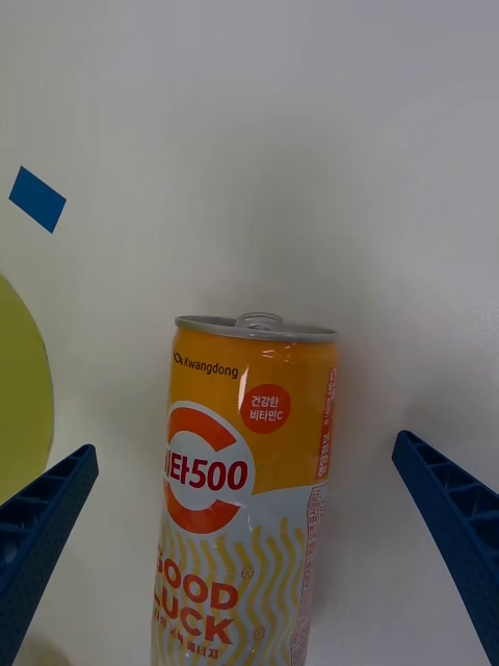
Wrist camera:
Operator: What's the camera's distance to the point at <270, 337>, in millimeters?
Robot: 106
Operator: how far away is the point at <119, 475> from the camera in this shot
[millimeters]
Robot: 191
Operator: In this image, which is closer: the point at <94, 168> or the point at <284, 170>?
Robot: point at <284, 170>
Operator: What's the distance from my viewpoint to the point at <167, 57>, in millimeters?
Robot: 170
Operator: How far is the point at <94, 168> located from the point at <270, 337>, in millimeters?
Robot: 138
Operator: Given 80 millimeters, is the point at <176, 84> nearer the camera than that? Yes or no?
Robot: No.
